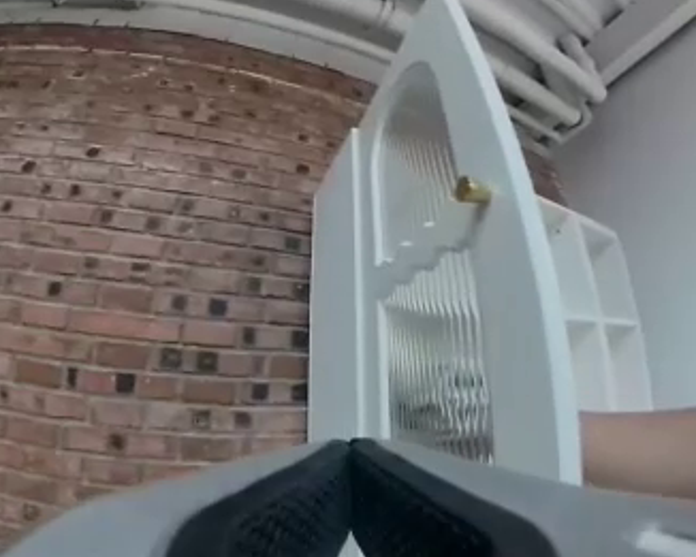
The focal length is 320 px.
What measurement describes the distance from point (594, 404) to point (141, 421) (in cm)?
103.7

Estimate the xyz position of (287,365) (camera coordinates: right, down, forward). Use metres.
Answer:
(-0.134, 0.193, 0.688)

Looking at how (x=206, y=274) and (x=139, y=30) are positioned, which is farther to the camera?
(x=139, y=30)

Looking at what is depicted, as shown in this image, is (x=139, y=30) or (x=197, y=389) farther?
(x=139, y=30)

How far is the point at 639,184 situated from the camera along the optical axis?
108.0cm

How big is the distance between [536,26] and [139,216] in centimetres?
176.7

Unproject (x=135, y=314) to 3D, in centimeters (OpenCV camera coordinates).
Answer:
(-44.0, 7.4, 59.7)

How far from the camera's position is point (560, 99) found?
3.659 feet

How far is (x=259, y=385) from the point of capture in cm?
65.3

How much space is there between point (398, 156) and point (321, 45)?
0.873 meters

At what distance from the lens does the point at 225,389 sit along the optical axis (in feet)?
2.046

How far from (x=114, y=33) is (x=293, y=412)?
1287mm

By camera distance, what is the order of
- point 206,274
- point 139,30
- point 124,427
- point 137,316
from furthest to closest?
point 139,30, point 206,274, point 137,316, point 124,427

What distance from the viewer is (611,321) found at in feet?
2.418

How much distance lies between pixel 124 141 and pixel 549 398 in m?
0.961

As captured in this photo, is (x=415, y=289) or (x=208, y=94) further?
(x=208, y=94)

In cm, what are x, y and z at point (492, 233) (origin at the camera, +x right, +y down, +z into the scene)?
(10.4, -3.3, 21.9)

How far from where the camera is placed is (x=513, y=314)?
0.193 metres

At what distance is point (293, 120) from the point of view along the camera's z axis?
91.6 cm

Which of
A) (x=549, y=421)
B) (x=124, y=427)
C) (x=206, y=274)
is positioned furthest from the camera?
(x=206, y=274)

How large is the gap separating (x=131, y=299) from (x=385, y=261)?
0.542 m

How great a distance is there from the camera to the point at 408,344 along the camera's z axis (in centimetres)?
33.6

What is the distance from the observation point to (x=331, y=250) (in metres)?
0.592
